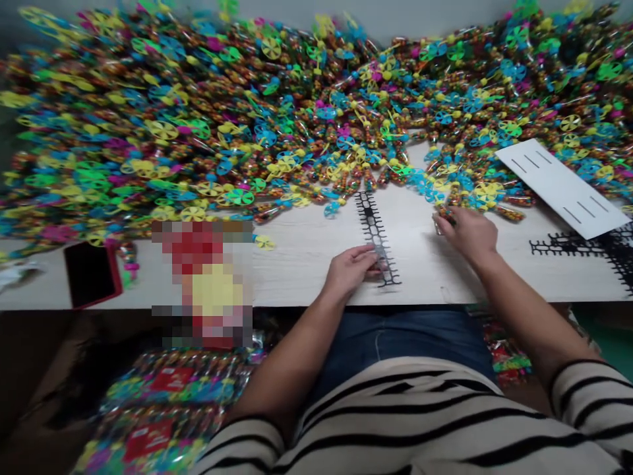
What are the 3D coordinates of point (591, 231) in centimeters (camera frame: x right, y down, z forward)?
(52.2, -1.6, 26.5)

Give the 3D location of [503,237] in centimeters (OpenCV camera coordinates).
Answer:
(37.4, 0.1, 33.8)

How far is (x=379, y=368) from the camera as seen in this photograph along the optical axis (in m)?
0.280

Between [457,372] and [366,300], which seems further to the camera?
[366,300]

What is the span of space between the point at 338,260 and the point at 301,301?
155mm

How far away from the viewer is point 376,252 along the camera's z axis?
1.167ft

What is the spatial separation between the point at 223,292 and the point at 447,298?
0.425 m

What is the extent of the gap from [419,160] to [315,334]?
0.498 metres

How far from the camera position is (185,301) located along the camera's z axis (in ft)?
1.559

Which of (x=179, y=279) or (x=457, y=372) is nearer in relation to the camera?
(x=457, y=372)

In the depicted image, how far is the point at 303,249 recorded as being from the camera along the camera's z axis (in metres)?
0.449

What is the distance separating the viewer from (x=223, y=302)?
0.481 meters

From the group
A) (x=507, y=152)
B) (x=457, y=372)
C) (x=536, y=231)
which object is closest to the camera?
(x=457, y=372)

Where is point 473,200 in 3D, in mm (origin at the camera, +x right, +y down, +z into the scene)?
(328, -106, 371)

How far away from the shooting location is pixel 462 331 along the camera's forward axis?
33.6 centimetres

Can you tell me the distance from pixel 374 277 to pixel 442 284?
0.430 ft

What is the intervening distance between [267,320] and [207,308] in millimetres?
308

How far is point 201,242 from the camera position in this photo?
0.288m

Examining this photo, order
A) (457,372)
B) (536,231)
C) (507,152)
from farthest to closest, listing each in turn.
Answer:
(507,152) → (536,231) → (457,372)

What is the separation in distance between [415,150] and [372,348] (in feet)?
1.819

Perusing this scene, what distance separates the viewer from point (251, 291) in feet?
1.593

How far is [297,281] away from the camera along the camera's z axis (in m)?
0.434
